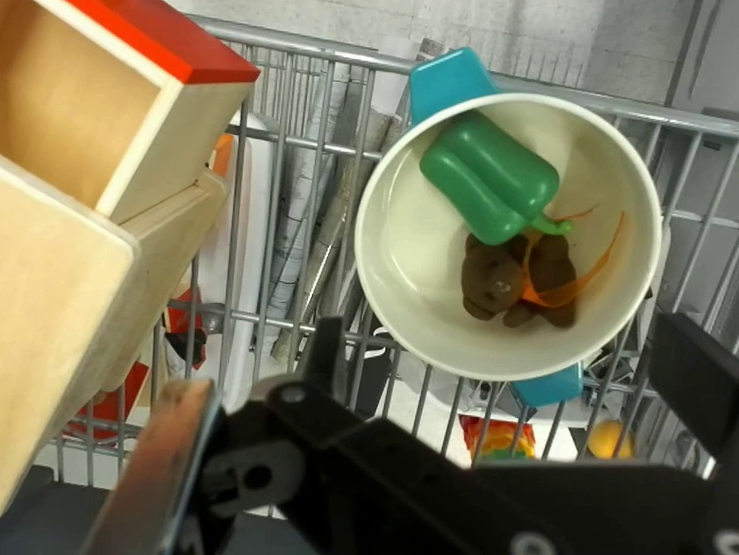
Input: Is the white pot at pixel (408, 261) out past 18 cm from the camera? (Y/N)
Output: Y.
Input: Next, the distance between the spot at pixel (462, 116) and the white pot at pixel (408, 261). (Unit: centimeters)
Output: ~6.9 cm
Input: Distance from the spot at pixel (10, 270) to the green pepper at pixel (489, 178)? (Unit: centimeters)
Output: I'd say 18.3 cm.
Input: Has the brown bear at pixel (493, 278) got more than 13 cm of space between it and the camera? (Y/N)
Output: Y.
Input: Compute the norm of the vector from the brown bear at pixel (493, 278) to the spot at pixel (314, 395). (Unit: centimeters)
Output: Best guess: 16.3 cm.
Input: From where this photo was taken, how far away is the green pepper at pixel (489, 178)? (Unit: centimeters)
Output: Close to 24.0 cm.
